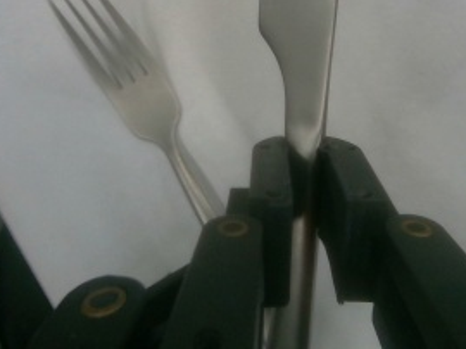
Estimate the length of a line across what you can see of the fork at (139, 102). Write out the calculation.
True size ≈ 2.4 cm
Edges: (121, 115), (170, 82)
Size in pixels = sqrt((170 - 121)^2 + (115 - 82)^2) = 59 px
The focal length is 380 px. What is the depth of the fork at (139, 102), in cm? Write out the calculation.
Depth = focal length * true size / size in pixels = 380 * 2.4 / 59 = 15.5 cm
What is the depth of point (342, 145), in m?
0.094
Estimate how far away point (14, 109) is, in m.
0.157
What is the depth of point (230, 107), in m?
0.156
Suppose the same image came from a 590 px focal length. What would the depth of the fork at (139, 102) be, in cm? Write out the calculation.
Depth = focal length * true size / size in pixels = 590 * 2.4 / 59 = 24.0 cm
